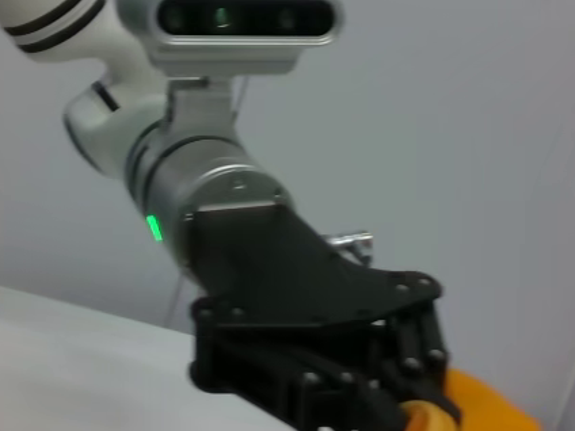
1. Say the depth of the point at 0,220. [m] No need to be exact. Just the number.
0.74
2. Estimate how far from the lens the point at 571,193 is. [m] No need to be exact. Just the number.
0.84
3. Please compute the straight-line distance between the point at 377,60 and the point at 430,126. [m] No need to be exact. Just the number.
0.09
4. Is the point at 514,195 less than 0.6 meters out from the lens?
nope
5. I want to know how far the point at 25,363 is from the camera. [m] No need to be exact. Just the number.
0.62
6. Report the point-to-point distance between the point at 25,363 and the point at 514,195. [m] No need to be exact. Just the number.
0.49
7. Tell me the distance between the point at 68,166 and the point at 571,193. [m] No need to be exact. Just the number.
0.50
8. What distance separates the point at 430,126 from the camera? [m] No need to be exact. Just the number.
0.80
